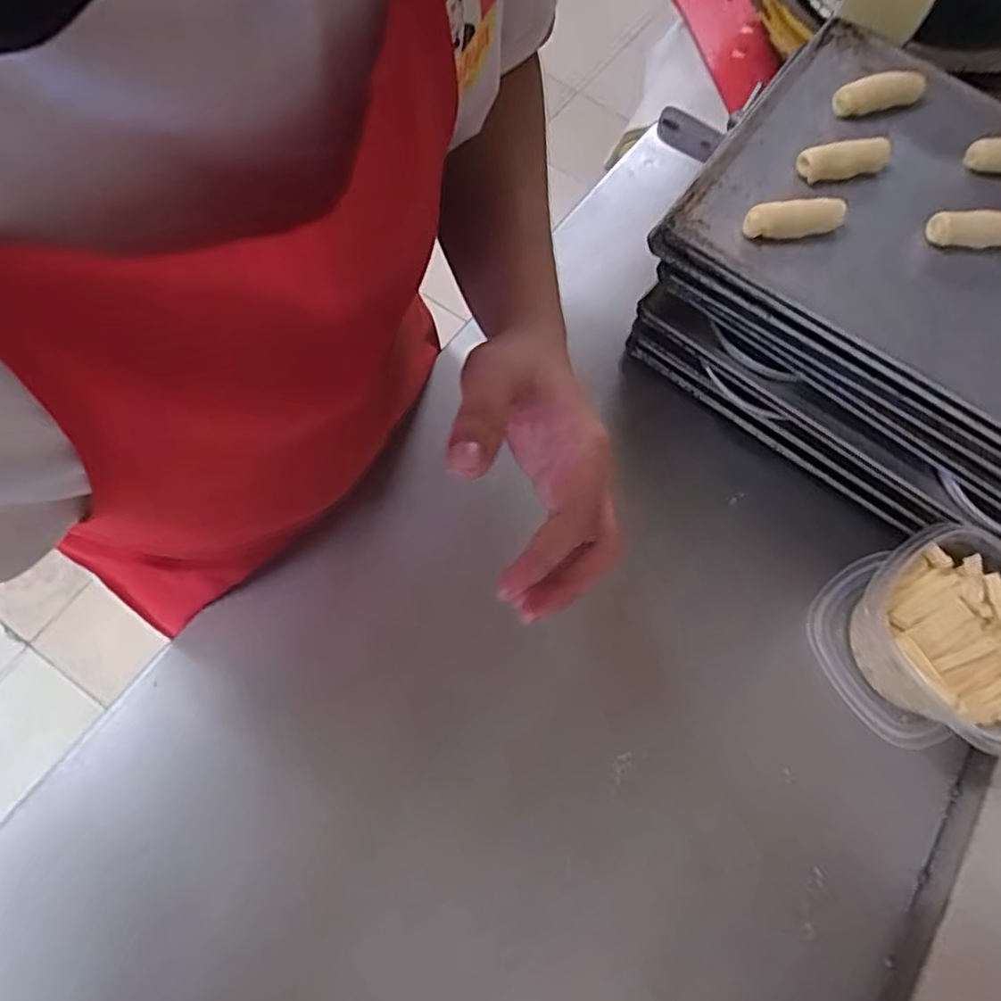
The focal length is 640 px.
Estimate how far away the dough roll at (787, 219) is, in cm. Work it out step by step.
Edges: (742, 224), (846, 214)
True size ≈ 8.7 cm
Size in pixels = √((846 − 742)² + (224 − 214)²) = 104 px
Distance = focal length × true size / size in pixels = 640 × 8.7 / 104 = 53.5 cm
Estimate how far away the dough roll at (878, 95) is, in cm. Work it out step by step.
Edges: (831, 102), (926, 82)
True size ≈ 9.0 cm
Size in pixels = √((926 − 831)² + (102 − 82)²) = 97 px
Distance = focal length × true size / size in pixels = 640 × 9.0 / 97 = 59.4 cm
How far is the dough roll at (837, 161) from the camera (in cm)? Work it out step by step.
Edges: (795, 168), (890, 153)
True size ≈ 8.3 cm
Size in pixels = √((890 − 795)² + (168 − 153)²) = 96 px
Distance = focal length × true size / size in pixels = 640 × 8.3 / 96 = 55.3 cm
